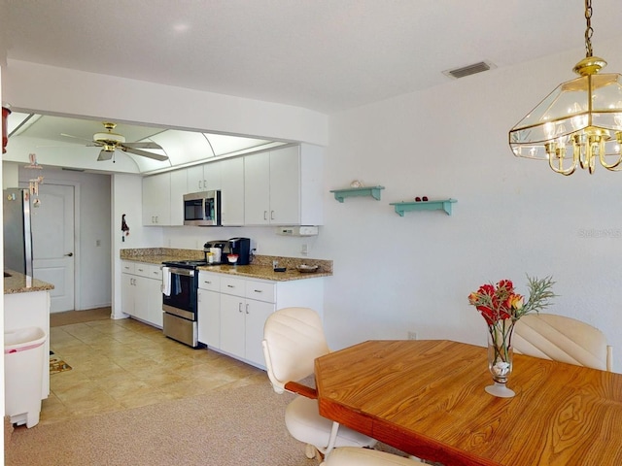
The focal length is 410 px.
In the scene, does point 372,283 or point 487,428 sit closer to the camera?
point 487,428

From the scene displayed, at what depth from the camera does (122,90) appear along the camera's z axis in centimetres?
303

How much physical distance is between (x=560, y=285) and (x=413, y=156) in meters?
1.45

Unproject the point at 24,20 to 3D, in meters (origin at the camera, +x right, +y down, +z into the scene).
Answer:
(-1.51, -1.12, 2.18)

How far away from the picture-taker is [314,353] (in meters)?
2.34

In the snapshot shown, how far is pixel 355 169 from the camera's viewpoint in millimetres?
3895

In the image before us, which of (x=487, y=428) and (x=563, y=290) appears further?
(x=563, y=290)

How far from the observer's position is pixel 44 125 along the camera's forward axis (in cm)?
459

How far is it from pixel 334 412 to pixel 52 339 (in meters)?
4.85

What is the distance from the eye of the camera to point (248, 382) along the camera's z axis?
12.0ft

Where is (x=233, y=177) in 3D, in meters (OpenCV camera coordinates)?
(-0.87, -0.63, 4.64)

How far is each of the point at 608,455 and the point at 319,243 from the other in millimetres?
3209

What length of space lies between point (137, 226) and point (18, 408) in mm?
3974

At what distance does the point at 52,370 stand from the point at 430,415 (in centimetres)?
388

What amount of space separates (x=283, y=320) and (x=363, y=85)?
199 centimetres

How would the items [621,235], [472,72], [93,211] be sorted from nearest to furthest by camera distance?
[621,235] → [472,72] → [93,211]

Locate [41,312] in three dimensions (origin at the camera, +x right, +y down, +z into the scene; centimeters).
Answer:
(-200, 59, 305)

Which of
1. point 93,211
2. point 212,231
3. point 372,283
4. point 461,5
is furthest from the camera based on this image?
point 93,211

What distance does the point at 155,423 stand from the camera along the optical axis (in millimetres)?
2848

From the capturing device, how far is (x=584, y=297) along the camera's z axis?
2.55m

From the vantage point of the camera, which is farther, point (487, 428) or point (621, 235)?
point (621, 235)

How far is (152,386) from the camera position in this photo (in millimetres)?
3527

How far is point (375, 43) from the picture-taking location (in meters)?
2.45
